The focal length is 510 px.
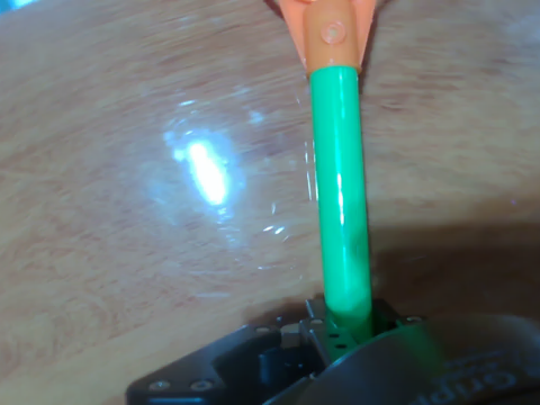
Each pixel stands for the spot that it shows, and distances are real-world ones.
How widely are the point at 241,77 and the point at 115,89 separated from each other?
0.201 ft

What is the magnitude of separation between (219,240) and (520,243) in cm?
14.2

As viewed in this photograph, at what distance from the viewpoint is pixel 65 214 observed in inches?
9.70

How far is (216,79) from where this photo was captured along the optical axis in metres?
0.24

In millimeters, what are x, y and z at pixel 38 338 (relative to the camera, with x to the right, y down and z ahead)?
(-112, 66, 247)

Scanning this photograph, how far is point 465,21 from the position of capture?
0.24 meters

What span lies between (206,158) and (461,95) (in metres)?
0.12

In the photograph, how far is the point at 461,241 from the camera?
0.793 feet

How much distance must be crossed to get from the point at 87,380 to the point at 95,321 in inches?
1.15

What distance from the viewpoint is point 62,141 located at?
0.808ft

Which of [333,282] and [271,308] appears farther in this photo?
[271,308]

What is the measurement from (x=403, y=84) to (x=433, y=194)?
0.05 metres

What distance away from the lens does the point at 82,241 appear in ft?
0.81

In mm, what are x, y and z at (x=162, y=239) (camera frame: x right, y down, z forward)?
(-52, 18, 246)

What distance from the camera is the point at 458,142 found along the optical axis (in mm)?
241

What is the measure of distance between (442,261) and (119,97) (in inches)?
6.82

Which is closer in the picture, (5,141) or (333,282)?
(333,282)

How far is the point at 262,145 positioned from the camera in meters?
0.24

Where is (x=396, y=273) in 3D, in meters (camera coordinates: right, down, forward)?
(0.060, 0.034, 0.243)

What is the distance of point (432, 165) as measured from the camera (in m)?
0.24

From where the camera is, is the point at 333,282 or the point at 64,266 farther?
the point at 64,266
